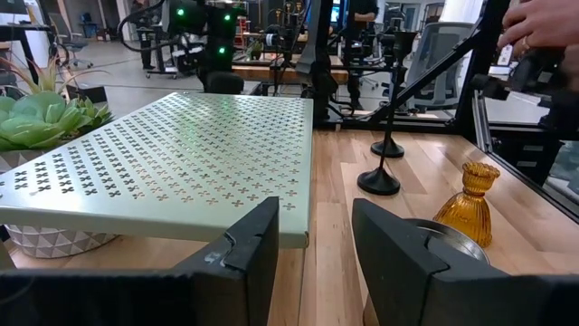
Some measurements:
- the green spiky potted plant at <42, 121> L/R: left
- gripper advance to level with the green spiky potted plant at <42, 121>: 18.4 centimeters
